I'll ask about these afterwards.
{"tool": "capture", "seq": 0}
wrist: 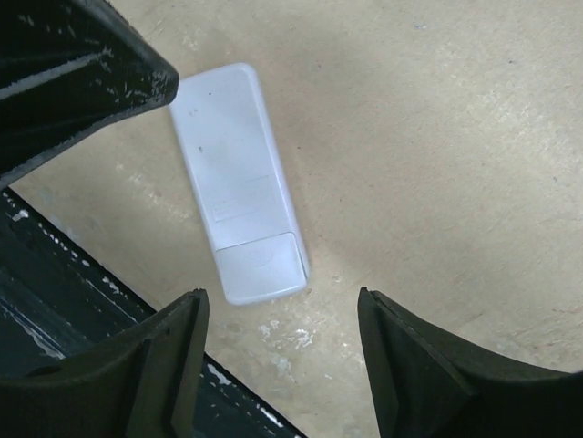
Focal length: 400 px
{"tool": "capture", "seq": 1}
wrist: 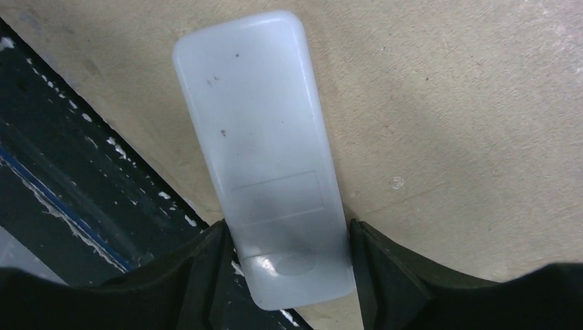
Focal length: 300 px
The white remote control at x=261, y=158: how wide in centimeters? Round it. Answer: 5
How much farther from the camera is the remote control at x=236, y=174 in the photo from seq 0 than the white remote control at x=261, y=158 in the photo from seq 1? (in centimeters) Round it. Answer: 10
